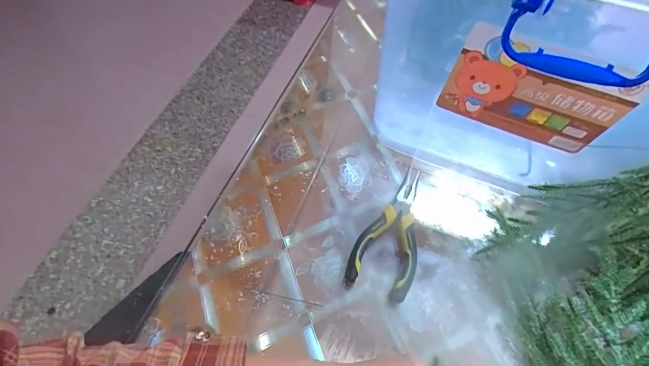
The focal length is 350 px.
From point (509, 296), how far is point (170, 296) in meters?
0.341

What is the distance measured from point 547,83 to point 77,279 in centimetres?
103.8

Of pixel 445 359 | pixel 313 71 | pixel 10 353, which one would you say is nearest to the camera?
pixel 10 353

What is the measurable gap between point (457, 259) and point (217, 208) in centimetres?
27.3

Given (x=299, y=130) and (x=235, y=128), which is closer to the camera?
(x=299, y=130)

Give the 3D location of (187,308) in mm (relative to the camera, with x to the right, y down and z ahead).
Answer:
(-134, 123, 346)

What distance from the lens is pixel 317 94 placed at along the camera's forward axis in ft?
1.647

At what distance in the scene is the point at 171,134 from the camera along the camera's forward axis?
1115 mm

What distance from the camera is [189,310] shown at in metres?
0.346

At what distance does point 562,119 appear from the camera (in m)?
0.309

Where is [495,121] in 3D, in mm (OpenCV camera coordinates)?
(164, -59, 340)

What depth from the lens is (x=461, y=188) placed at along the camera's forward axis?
1.444ft

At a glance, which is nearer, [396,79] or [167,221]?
[396,79]

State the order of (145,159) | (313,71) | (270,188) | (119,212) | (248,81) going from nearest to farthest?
(270,188) < (313,71) < (119,212) < (145,159) < (248,81)

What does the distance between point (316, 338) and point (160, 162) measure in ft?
2.913

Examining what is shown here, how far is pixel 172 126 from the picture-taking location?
114.0cm

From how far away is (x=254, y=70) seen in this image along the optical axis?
131.7 centimetres

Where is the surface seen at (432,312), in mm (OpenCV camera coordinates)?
(110, 131, 361)

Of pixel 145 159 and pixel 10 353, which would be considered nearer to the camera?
pixel 10 353

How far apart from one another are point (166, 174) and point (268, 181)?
737 mm

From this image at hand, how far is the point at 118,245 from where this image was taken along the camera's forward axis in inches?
36.13

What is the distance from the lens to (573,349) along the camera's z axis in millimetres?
319

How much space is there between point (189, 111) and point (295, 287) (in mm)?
967
